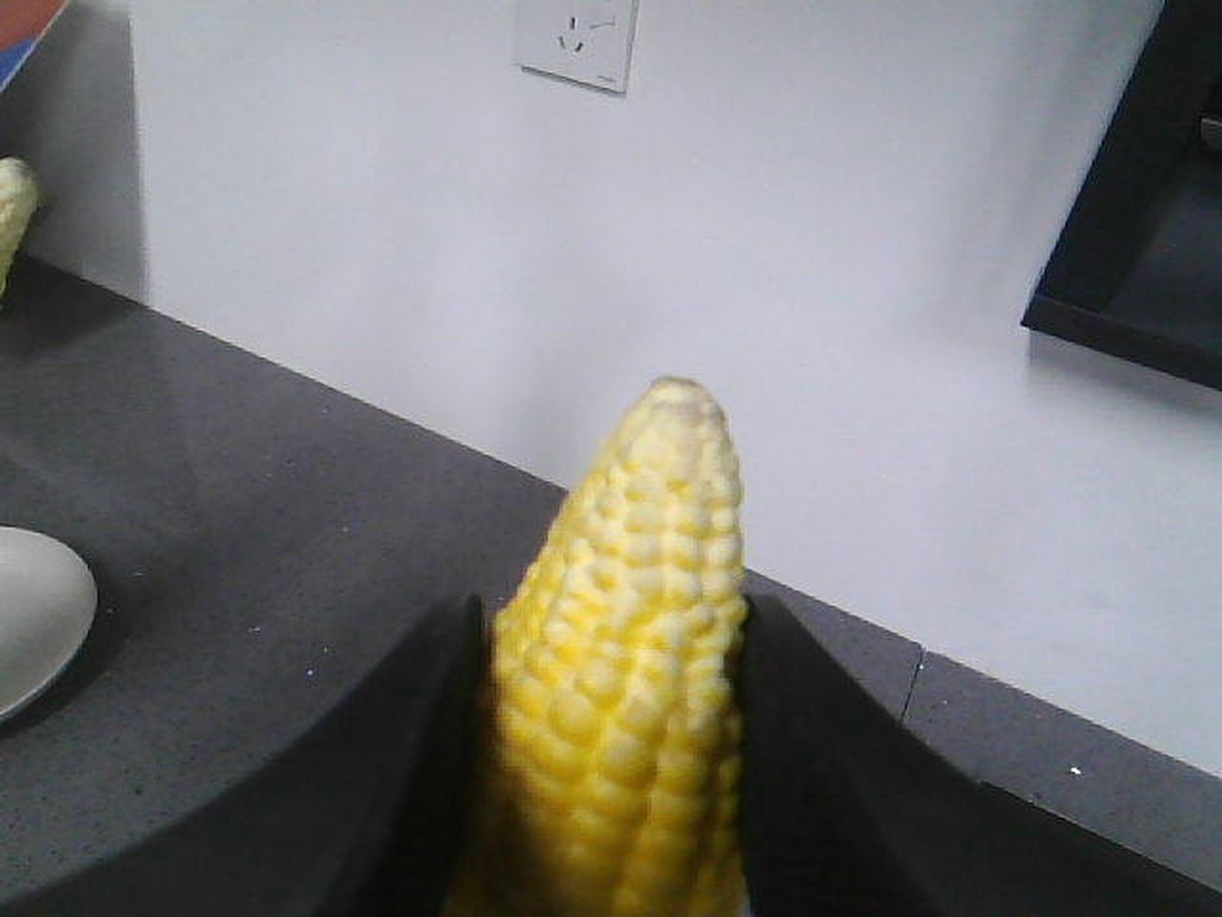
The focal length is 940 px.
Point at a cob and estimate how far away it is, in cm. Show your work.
Position in the image: (604, 812)
Endpoints: (491, 646), (735, 649)
Span in the image = sqrt((735 - 491)^2 + (649 - 646)^2) = 244 px
Physical span: about 2.9 cm
Depth = focal length * physical span / span in the image = 940 * 2.9 / 244 = 11.2 cm
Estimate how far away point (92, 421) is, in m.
0.859
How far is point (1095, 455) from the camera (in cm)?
62.5
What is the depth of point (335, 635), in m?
0.691
